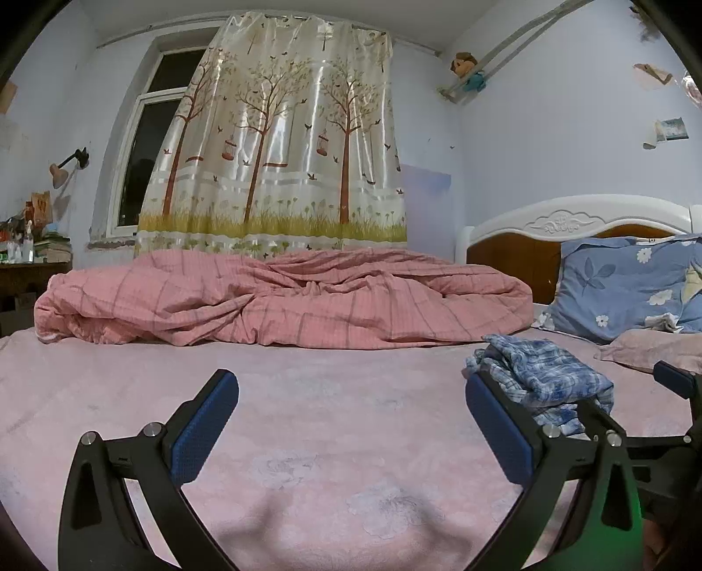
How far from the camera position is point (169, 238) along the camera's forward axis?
99.4cm

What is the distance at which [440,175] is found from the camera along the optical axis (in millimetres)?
1519

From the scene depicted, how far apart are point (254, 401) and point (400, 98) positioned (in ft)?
6.065

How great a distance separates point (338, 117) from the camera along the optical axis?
122.8 cm

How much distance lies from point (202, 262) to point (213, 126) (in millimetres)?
776

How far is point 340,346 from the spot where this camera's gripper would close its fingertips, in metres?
0.500

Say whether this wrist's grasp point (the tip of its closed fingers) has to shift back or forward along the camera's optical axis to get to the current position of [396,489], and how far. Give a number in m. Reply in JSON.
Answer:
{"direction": "forward", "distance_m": 0.065}

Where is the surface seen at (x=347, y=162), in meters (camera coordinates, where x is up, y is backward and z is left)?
(0.682, -1.292, 0.005)

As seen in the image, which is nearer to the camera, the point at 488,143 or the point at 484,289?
the point at 484,289

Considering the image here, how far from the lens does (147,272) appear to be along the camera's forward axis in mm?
569

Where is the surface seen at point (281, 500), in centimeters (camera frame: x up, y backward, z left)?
(-17.5, -17.3, 5.7)

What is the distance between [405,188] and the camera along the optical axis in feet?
4.716

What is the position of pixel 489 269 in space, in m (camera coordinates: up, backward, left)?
(0.090, -0.918, -0.533)

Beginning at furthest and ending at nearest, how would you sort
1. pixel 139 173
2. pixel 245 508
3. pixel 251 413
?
pixel 139 173, pixel 251 413, pixel 245 508

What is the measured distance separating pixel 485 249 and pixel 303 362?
1.245 meters

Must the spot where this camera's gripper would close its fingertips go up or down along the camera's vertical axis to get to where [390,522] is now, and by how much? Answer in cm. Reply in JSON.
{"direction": "down", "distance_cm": 14.4}

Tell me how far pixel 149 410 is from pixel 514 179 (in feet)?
5.417

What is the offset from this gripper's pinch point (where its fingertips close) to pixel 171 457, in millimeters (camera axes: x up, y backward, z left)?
(-14, 74, 53)

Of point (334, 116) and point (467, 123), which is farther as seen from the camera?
point (467, 123)

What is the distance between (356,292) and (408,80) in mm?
1701

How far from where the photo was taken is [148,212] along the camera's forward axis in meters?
0.973

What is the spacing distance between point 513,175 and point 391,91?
897 millimetres

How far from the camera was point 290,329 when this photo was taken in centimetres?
63.4

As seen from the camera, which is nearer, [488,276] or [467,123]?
[488,276]

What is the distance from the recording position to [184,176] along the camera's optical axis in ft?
3.205

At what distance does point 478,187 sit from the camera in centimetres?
144.5

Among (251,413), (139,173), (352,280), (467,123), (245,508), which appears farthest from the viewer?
(467,123)
